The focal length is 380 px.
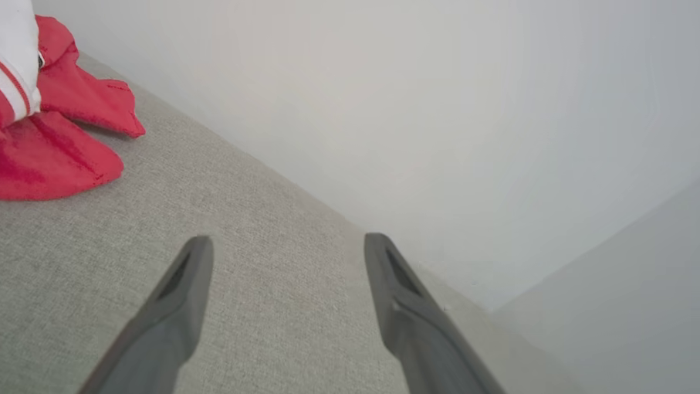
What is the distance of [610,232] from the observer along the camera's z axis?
0.717 metres

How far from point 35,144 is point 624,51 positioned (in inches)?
25.53

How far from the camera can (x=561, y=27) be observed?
49.3 cm

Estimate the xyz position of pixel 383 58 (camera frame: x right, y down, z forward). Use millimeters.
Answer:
(41, -177, 490)

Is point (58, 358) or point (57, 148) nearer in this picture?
point (58, 358)

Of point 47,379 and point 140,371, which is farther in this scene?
point 47,379

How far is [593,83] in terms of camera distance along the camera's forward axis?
54.5 centimetres

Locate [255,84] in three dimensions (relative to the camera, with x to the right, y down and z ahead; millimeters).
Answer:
(-127, -151, 493)

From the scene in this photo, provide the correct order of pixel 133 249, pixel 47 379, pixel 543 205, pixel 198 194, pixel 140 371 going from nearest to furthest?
pixel 140 371, pixel 47 379, pixel 133 249, pixel 198 194, pixel 543 205

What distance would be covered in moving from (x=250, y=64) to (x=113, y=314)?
375 millimetres

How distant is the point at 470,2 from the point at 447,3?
1.07 inches

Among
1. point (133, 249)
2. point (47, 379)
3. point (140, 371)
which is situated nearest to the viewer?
point (140, 371)

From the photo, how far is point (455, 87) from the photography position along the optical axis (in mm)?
523

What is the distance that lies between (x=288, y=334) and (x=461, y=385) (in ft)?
0.668

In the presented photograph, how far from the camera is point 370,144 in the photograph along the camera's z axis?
56.3 cm

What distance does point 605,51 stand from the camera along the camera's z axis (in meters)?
0.520

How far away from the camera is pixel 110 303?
0.609ft

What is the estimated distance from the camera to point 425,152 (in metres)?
0.579

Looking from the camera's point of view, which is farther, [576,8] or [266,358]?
[576,8]

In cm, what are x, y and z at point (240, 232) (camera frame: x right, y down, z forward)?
(-8.6, 2.7, 28.9)

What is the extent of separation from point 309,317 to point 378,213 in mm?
373

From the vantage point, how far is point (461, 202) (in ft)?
2.098

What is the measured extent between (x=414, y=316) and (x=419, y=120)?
1.623 feet
